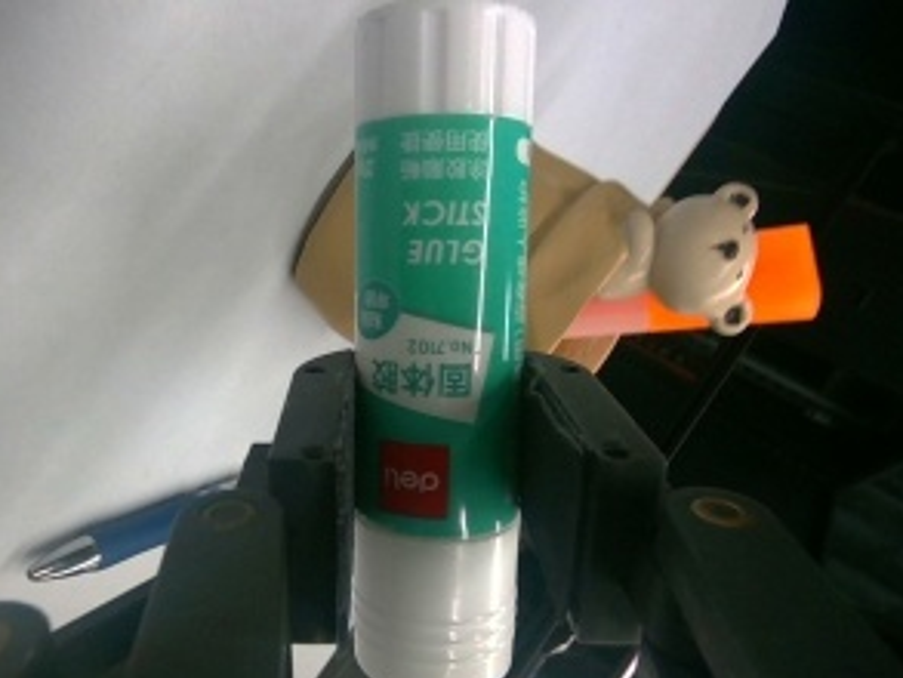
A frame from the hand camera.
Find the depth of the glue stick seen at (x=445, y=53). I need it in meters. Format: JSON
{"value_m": 0.072}
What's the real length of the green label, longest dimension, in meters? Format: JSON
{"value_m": 0.049}
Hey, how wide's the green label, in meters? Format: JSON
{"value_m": 0.020}
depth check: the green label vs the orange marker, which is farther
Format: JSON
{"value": "orange marker"}
